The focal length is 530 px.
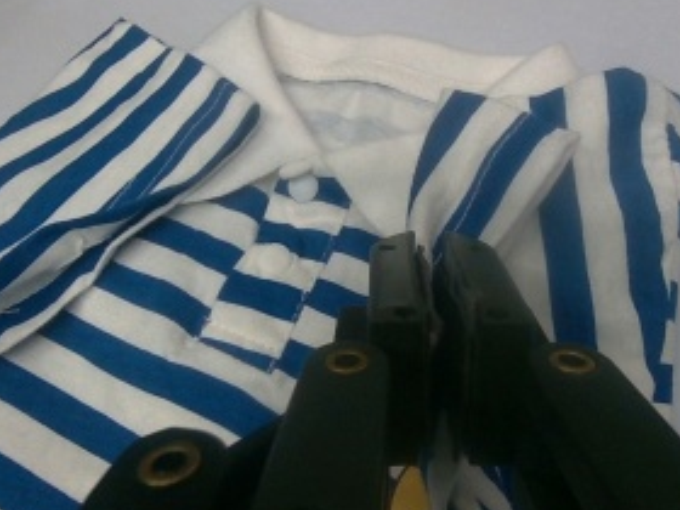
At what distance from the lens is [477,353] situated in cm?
7.1

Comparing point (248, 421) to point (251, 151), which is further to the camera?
point (251, 151)

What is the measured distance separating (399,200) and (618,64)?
9.2cm

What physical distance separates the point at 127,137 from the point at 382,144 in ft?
0.263

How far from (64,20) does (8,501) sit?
0.645 feet

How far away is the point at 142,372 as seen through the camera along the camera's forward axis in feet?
0.447

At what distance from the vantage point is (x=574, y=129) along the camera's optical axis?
0.102 meters

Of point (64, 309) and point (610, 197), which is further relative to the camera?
point (64, 309)

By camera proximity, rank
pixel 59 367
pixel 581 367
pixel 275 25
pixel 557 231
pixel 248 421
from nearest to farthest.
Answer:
pixel 581 367 < pixel 557 231 < pixel 248 421 < pixel 59 367 < pixel 275 25

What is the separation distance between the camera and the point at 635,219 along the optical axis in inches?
3.78

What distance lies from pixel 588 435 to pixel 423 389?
0.025 meters

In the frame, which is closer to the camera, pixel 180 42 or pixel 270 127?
pixel 270 127

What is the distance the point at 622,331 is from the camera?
9.4cm

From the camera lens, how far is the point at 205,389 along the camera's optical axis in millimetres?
129

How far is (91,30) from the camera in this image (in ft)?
0.746

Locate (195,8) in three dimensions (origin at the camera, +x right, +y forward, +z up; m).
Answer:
(-0.059, 0.222, 0.102)

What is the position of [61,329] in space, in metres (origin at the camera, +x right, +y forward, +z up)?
(-0.075, 0.149, -0.020)

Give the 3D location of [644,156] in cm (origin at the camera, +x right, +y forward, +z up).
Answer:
(6.1, 10.0, 2.0)

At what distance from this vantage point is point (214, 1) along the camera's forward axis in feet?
0.729

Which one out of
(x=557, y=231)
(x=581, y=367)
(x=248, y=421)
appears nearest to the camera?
(x=581, y=367)

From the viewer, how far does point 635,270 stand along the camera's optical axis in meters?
0.095

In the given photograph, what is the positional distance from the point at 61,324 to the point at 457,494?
0.385ft

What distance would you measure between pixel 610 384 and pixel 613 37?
0.154m
